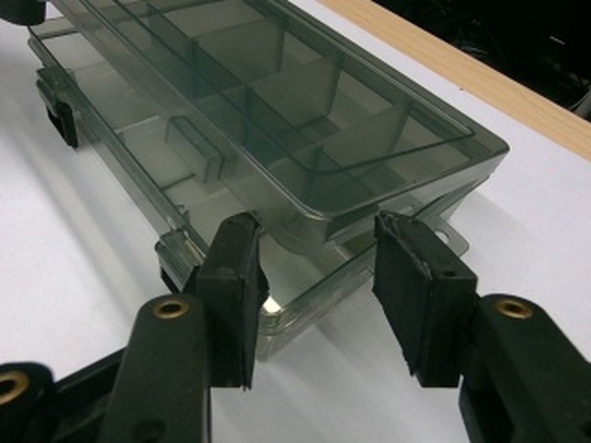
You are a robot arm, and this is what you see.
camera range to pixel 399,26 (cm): 39.7
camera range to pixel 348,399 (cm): 14.5
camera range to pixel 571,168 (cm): 25.1
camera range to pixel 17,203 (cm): 17.6
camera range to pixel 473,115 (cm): 27.6
